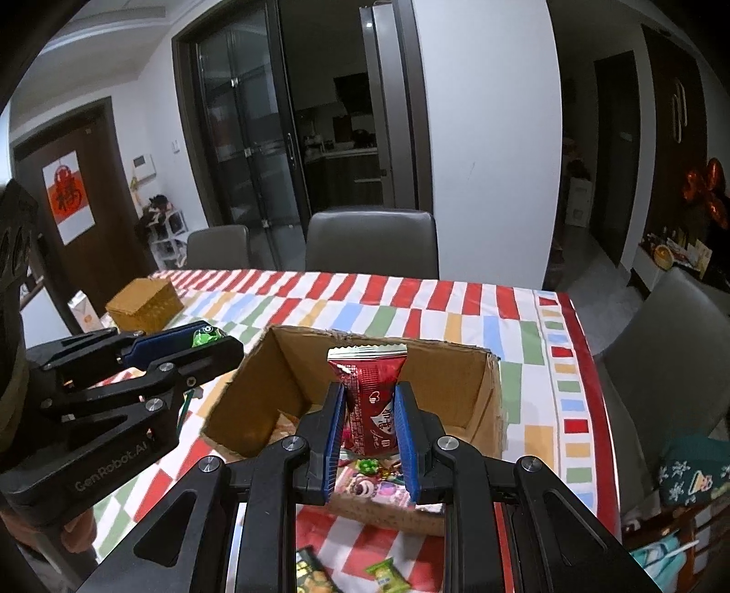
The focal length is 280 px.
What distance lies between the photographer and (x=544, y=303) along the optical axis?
1.634 ft

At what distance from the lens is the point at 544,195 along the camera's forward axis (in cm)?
100.2

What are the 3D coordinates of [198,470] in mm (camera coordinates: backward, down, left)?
(-60, 45, 49)

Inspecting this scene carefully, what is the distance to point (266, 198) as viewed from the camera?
1628 millimetres

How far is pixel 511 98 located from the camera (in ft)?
2.585

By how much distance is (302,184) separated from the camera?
4.781ft

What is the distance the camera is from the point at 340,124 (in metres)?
3.019

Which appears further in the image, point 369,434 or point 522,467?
point 369,434

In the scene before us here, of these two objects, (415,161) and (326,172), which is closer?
(415,161)

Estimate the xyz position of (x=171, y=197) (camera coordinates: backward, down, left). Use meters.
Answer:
(-1.677, -0.920, 1.554)

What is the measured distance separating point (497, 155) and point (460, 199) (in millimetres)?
279

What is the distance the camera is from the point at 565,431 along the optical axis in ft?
0.942

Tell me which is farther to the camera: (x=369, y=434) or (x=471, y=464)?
(x=369, y=434)

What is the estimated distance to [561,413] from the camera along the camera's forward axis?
309 millimetres

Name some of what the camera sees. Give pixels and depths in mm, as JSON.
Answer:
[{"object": "open cardboard box", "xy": [301, 365], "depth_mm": 321}, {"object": "red snack packet", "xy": [370, 402], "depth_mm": 117}]

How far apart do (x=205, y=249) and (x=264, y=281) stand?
14.77 inches

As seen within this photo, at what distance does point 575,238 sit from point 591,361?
283.6 cm

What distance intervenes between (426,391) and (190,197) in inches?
84.07
